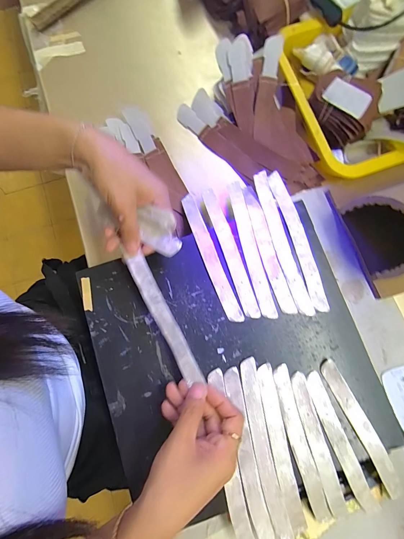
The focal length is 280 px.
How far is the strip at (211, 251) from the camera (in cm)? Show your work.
Edge pixels: (184, 197), (237, 321)
True size ≈ 17.6 cm
Size in the image = √((237 - 184)² + (321 - 197)²) = 135 px
Distance from the camera = focal length · true size / size in the image = 280 · 17.6 / 135 = 36.5 cm
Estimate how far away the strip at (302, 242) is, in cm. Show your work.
Edge pixels: (273, 172), (325, 312)
True size ≈ 18.7 cm
Size in the image = √((325 - 273)² + (312 - 172)²) = 149 px
Distance from the camera = focal length · true size / size in the image = 280 · 18.7 / 149 = 35.1 cm
